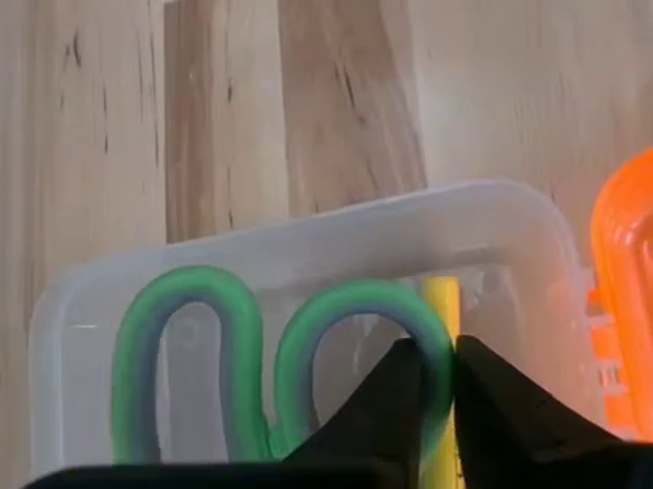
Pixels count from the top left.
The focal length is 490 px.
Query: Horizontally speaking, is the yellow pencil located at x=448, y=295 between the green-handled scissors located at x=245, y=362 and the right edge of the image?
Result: Yes
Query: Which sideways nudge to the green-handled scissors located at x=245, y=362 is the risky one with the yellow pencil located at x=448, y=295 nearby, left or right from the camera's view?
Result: Right
